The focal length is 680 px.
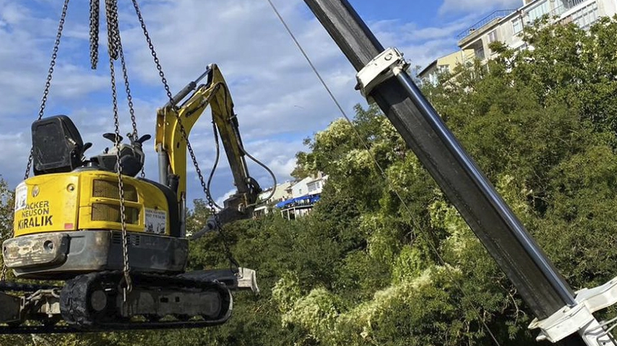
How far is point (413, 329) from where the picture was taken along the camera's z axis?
17896mm

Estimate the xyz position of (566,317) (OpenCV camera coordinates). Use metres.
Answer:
(1.48, 0.83, 3.93)

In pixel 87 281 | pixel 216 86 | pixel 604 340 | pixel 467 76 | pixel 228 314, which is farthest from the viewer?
pixel 467 76

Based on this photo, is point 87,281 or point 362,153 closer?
point 87,281

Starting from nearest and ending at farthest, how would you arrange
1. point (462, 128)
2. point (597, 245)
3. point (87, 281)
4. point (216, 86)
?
1. point (87, 281)
2. point (216, 86)
3. point (597, 245)
4. point (462, 128)

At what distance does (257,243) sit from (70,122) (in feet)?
92.4

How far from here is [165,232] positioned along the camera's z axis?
7053 mm

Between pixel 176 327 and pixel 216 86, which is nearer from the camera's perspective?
pixel 176 327

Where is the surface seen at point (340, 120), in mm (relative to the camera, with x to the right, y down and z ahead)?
(980, -1587, 20762)

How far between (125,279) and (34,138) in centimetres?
182

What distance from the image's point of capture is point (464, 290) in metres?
17.2

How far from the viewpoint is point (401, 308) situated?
57.8 ft

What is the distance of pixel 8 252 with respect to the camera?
6570 mm

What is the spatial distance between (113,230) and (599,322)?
4326mm

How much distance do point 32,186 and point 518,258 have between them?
4.68m

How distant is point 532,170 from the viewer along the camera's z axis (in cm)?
1897

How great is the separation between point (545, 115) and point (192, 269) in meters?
20.6

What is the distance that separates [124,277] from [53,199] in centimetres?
100

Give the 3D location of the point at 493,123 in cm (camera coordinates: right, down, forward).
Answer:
(513, -138, 1889)

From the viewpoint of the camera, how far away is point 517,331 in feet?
60.0

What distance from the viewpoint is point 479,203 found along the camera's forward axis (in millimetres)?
4130

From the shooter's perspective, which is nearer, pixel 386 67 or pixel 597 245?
pixel 386 67

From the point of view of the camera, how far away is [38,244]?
635 cm
